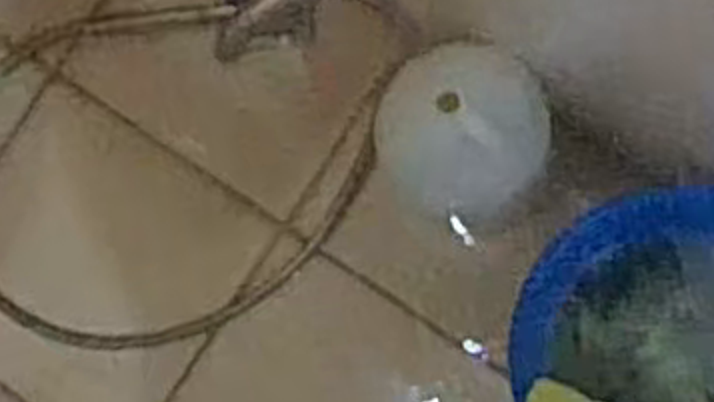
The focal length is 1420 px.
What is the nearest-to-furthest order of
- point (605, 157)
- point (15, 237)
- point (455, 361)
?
1. point (605, 157)
2. point (455, 361)
3. point (15, 237)

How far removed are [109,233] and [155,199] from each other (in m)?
0.063

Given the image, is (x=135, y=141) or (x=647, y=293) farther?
(x=135, y=141)

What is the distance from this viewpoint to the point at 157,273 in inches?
58.84

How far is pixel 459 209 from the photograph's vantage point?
51.00 inches

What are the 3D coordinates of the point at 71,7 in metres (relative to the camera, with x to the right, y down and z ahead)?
(-0.301, -0.204, 1.502)

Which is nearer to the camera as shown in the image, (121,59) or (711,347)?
(711,347)

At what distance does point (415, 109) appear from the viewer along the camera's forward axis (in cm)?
127.4

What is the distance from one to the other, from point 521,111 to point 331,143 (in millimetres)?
248

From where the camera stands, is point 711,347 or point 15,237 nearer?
point 711,347

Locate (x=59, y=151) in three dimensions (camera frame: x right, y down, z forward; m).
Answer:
(-0.316, -0.053, 1.511)

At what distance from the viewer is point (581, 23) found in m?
1.204

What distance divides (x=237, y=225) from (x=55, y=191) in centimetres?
20.2

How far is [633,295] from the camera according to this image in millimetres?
1267

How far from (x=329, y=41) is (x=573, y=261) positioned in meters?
0.336

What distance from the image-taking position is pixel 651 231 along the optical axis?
1.251 m

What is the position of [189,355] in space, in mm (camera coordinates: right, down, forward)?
(-176, 161, 1484)

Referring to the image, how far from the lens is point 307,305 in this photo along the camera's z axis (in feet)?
4.736

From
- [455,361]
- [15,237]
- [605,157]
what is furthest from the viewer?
[15,237]

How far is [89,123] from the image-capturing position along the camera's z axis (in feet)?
4.942

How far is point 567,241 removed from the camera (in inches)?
50.33

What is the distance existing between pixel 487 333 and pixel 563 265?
0.102 metres

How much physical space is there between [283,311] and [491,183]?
288 millimetres
